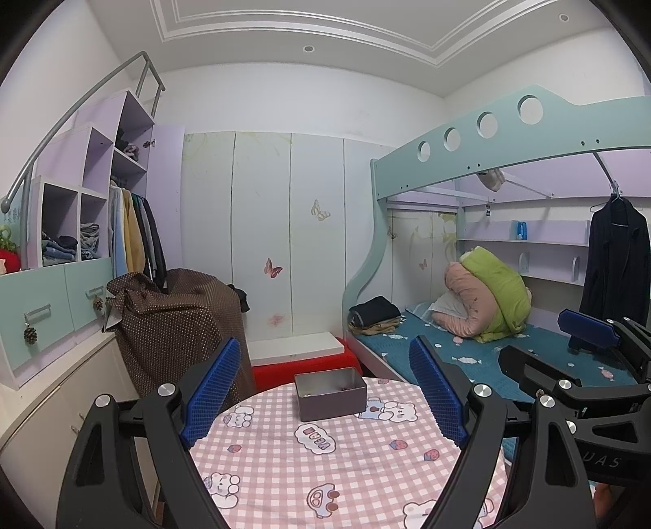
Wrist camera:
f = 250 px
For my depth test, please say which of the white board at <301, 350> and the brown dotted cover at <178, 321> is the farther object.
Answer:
white board
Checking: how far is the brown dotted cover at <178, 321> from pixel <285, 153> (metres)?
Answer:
1.346
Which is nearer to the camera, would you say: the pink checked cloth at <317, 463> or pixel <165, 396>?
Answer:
pixel <165, 396>
